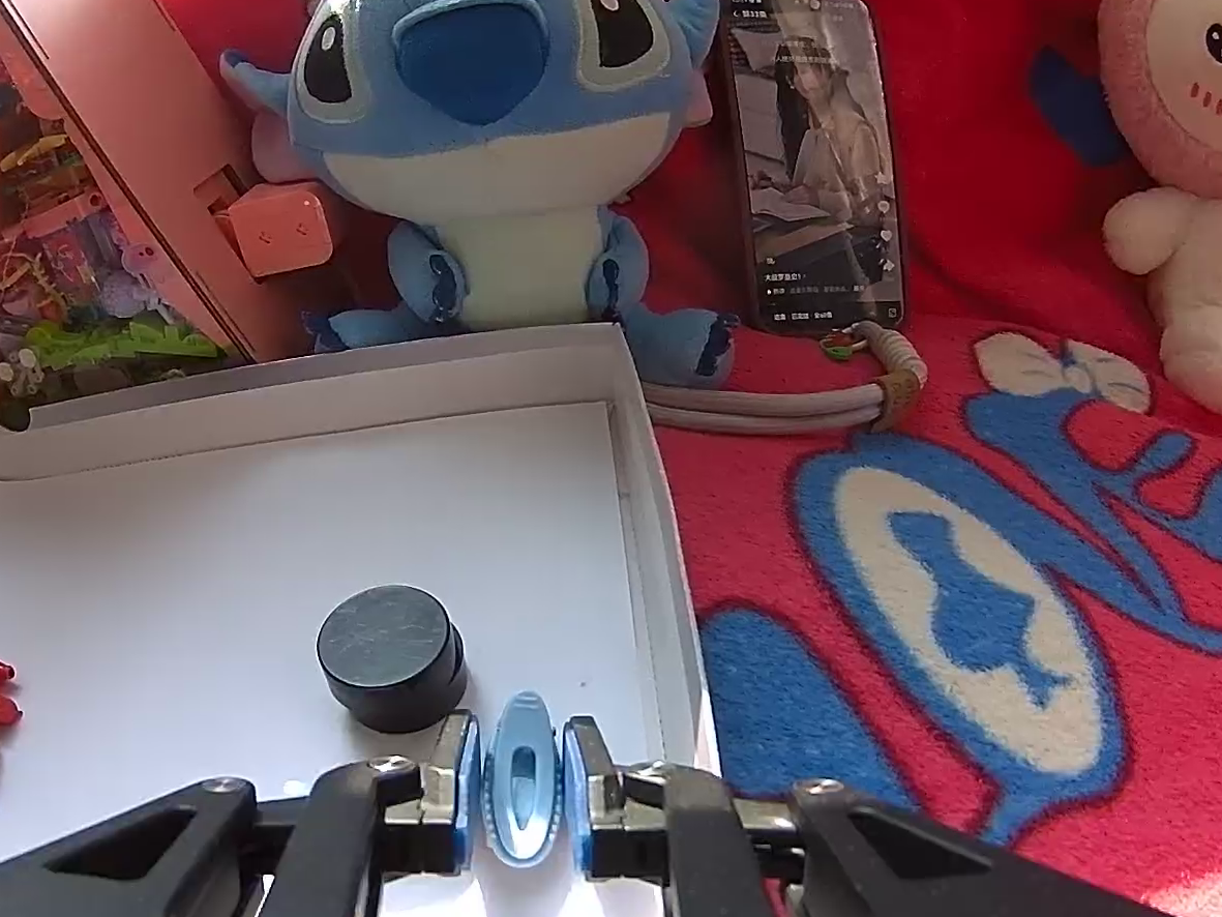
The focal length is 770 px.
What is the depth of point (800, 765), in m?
0.166
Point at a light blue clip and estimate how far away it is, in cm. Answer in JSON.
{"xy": [518, 796], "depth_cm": 15.4}
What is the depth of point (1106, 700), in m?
0.158
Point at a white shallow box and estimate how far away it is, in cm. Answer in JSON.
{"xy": [321, 381], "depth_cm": 27.3}
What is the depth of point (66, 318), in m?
0.283
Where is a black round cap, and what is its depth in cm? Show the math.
Position in the image: (389, 651)
Edges: (365, 590), (422, 729)
Span in pixels = sqrt((422 - 365)^2 + (729 - 590)^2) = 150 px
Real span ≈ 3.7 cm
Distance = focal length * real span / span in pixels = 770 * 3.7 / 150 = 19.0 cm
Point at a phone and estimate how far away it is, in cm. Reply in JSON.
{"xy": [823, 155], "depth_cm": 29.0}
